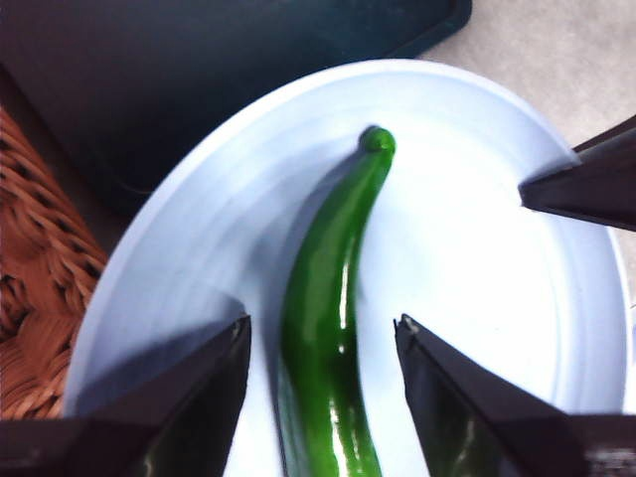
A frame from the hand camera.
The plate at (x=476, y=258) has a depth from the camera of 7.2 in.
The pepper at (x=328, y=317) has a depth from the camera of 4.9 in.
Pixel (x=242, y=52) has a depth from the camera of 10.2 in.
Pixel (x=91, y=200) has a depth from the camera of 8.9 in.
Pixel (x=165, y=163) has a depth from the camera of 9.4 in.
